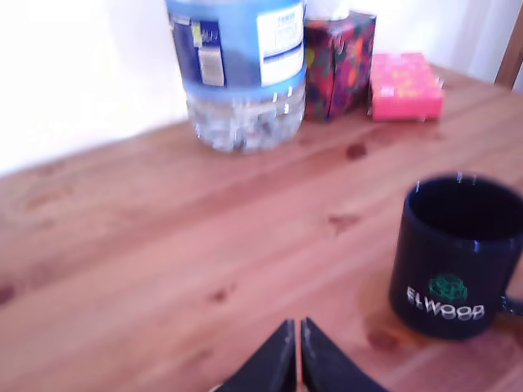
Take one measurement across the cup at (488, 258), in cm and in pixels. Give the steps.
Physical size ≈ 11.0 cm
Edge pixels: (475, 335), (501, 184)
Size in pixels = √((501 − 475)² + (335 − 184)²) = 153 px
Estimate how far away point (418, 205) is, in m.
0.33
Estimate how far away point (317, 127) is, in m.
0.60
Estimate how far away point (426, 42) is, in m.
0.83
